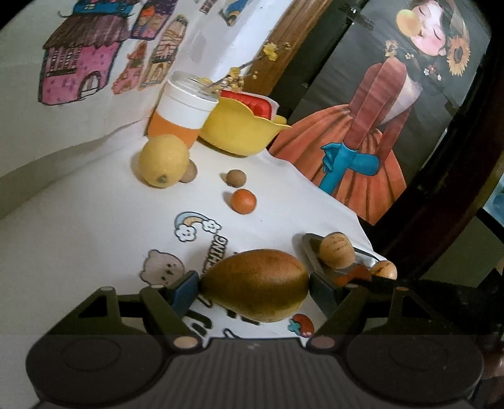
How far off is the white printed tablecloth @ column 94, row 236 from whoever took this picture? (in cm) roughly 14.7 cm
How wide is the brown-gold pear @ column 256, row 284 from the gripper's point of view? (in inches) roughly 2.4 in
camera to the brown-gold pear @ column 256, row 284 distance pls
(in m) roughly 0.133 m
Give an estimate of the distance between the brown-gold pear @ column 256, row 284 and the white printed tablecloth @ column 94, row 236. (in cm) roughly 12.6 cm
